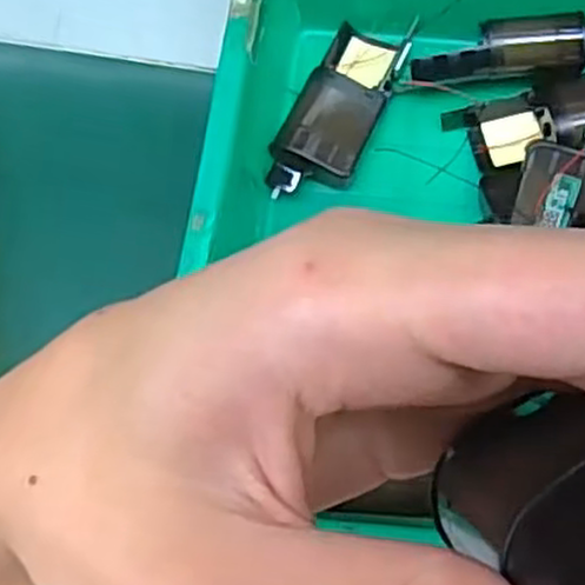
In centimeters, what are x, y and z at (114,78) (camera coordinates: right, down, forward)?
(-8.6, -10.6, 43.0)

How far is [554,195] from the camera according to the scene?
12.34 inches

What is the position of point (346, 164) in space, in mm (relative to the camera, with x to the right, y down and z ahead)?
(24, -56, 368)

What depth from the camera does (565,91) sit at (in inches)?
14.21

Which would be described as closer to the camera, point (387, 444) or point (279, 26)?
point (387, 444)

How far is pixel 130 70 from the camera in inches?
16.93

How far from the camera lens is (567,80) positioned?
1.189 ft

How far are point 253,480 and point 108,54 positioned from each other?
34.8 cm

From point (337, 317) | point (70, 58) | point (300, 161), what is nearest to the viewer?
point (337, 317)

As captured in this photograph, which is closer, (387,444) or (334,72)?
(387,444)

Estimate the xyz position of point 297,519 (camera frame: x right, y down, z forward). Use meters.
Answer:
(0.001, 0.033, 0.128)

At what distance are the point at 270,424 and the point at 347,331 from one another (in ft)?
0.067

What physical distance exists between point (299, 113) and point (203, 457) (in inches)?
10.55

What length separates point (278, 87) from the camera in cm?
39.0

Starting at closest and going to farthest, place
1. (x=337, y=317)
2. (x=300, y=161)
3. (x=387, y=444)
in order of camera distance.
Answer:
(x=337, y=317) < (x=387, y=444) < (x=300, y=161)

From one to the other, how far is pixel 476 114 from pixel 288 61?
9.1cm

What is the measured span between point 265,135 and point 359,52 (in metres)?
0.062

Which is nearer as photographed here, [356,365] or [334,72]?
[356,365]

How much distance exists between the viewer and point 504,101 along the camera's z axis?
1.225 feet

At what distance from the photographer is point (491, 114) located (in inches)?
14.89

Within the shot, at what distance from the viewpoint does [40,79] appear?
434 millimetres

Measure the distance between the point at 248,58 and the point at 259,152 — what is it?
42 millimetres

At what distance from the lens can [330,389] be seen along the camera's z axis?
112 millimetres
